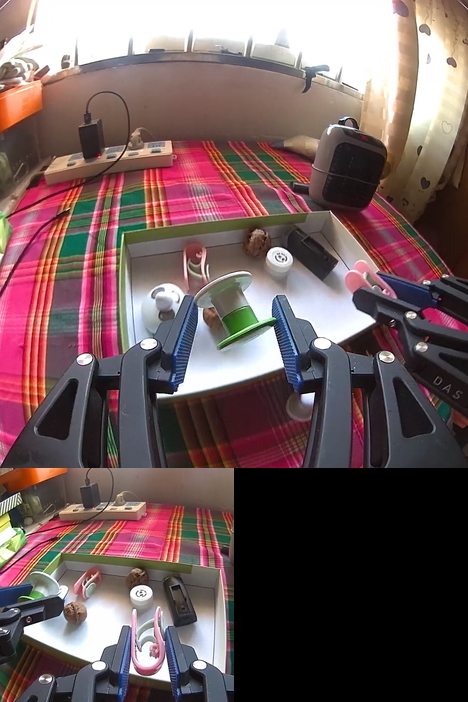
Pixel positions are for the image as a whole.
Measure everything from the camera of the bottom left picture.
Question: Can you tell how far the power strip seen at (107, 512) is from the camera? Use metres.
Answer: 0.429 meters

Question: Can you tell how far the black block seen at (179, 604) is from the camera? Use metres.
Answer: 0.184 meters

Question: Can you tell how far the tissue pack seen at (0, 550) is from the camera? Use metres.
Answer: 0.348 meters

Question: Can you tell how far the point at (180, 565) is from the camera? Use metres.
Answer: 0.210 meters

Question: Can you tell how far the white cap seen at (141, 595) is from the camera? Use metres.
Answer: 0.204 meters

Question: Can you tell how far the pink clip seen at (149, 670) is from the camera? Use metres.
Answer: 0.095 meters

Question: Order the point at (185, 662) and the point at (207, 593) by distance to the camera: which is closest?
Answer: the point at (185, 662)

